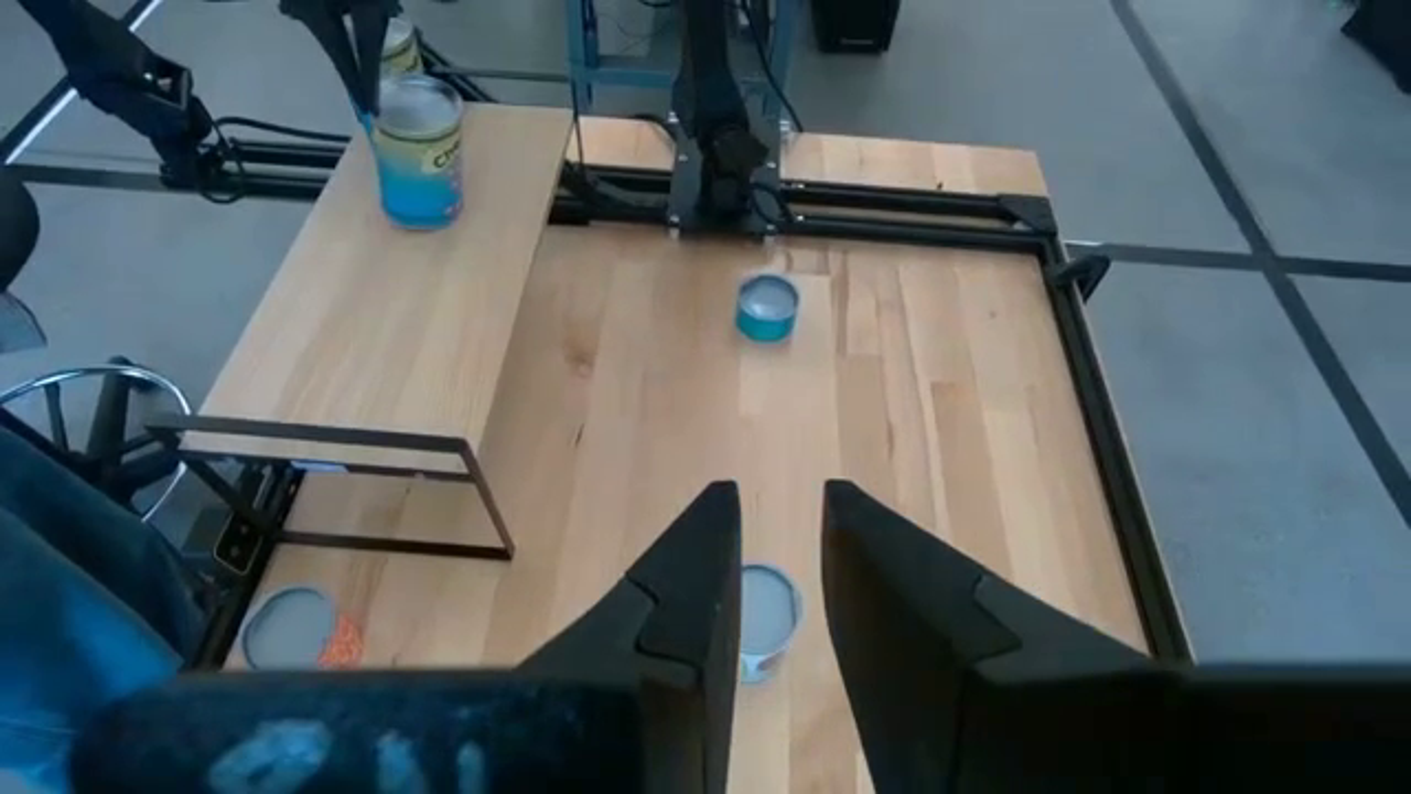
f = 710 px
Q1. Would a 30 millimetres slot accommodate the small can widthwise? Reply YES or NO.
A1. NO.

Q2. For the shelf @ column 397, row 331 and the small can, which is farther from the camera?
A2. The small can.

